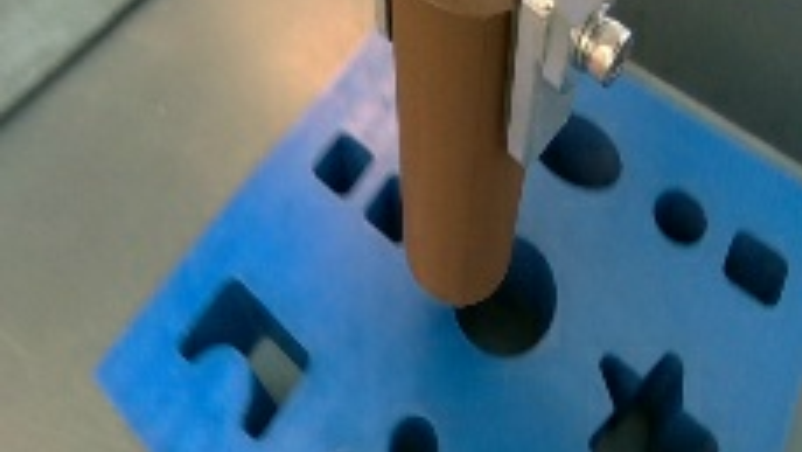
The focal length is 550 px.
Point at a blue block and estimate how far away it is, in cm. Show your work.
Pixel: (667, 282)
Edge pixels: (177, 273), (781, 439)
Size in the image = sqrt((781 - 177)**2 + (439 - 273)**2) = 626 px
Physical size ~ 24.5 cm
Depth = focal length * physical size / size in the image = 550 * 24.5 / 626 = 21.5 cm
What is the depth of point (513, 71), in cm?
12.6
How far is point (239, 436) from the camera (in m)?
0.20
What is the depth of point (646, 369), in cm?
21.0
